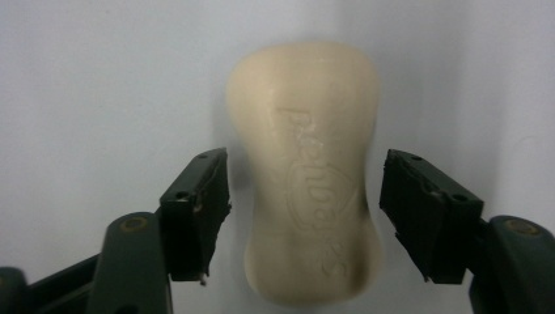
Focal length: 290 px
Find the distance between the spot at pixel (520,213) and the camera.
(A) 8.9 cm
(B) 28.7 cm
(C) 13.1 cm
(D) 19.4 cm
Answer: C
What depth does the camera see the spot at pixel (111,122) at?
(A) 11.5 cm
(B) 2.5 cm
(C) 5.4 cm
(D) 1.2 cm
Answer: A
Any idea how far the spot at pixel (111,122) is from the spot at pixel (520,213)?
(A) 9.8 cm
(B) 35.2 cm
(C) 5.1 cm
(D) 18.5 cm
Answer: D
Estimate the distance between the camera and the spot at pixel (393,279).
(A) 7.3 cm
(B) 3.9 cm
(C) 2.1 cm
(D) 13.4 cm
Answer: D
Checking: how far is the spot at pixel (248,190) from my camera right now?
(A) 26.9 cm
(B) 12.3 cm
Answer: B
